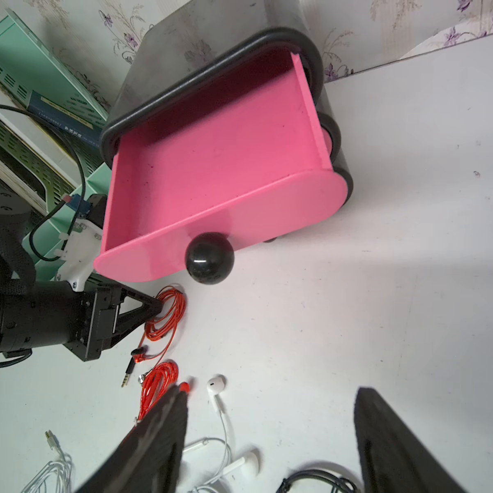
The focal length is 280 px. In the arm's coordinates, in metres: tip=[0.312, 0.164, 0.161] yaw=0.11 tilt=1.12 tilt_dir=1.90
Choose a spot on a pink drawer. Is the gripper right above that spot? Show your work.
Pink drawer: pixel (210, 148)
Where the gripper would land: (351, 429)
Error right in the image ≈ -0.065 m
Error up in the image ≈ 0.189 m
Image right, in the arm's axes = (cos(yaw), sin(yaw)) = (cos(0.11), sin(0.11)) = (0.994, 0.110)
Image up, in the arm's axes = (-sin(yaw), cos(yaw)) = (-0.110, 0.994)
Move = error right × image right + error up × image up = -0.065 × (0.994, 0.110) + 0.189 × (-0.110, 0.994) = (-0.085, 0.181) m
Target = tip + move = (0.312, 0.164) + (-0.085, 0.181) = (0.227, 0.345) m
Distance to move = √((-0.085)² + 0.181²) = 0.200 m
Lined up (within 0.02 m)? 0.200 ≥ 0.02, so no
